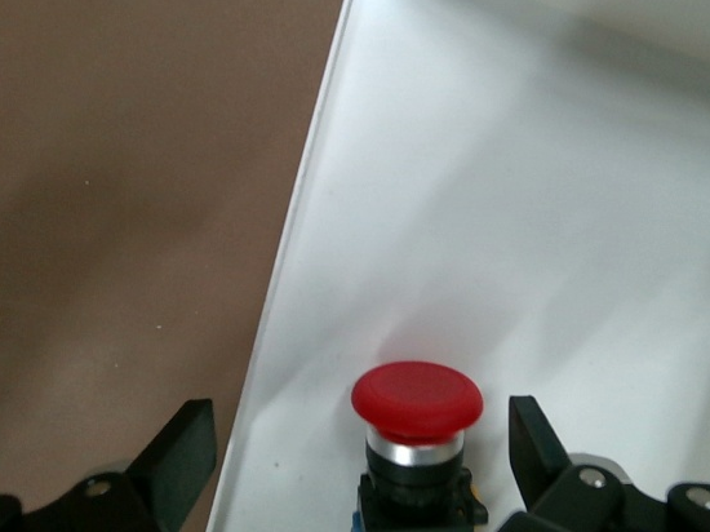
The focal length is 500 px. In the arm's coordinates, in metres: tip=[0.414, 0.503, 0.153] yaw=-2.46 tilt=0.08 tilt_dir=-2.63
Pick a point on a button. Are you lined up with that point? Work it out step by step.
Button: pixel (417, 409)
Spot straight below the gripper: (361, 406)
Offset right in the picture ≈ 0.015 m
Offset up in the picture ≈ 0.012 m
Picture right, in the arm's axes = (cos(yaw), sin(yaw)) = (cos(-2.46), sin(-2.46)) = (-0.777, -0.630)
Picture up, in the arm's axes = (-sin(yaw), cos(yaw)) = (0.630, -0.777)
Move = offset right · picture right + offset up · picture up = 0.015 · (-0.777, -0.630) + 0.012 · (0.630, -0.777) = (-0.004, -0.019) m
Target = tip + move = (0.414, 0.503) + (-0.004, -0.019) = (0.410, 0.484) m
Length of the move = √((-0.004)² + (-0.019)²) = 0.019 m
Lined up (within 0.02 m)? 0.019 < 0.02, so yes
